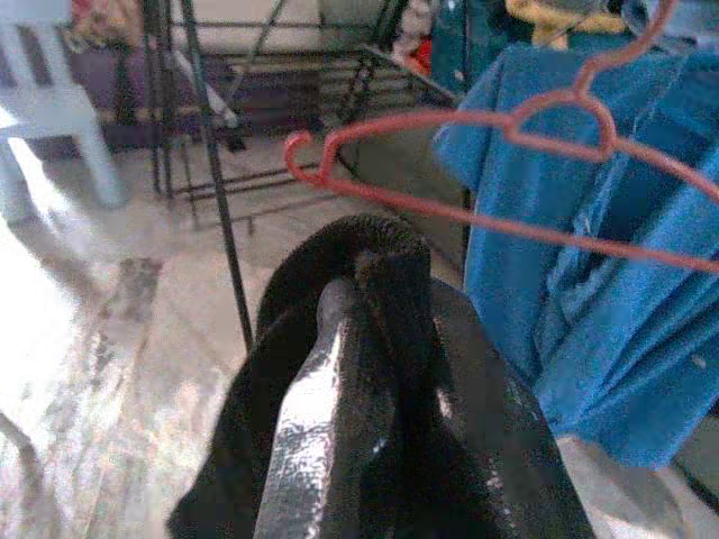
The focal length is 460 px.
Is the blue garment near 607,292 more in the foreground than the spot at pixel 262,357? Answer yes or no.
No
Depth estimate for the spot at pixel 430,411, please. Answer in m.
It's about 0.062 metres away.
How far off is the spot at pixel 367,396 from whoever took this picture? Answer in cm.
Roughly 6.1 centimetres.
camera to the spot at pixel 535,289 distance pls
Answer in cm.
Estimated at 65.6 centimetres.
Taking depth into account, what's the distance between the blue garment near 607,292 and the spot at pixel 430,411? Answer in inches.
About 22.7 inches apart.
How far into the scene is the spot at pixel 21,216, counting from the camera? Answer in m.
Maybe 1.301 metres.
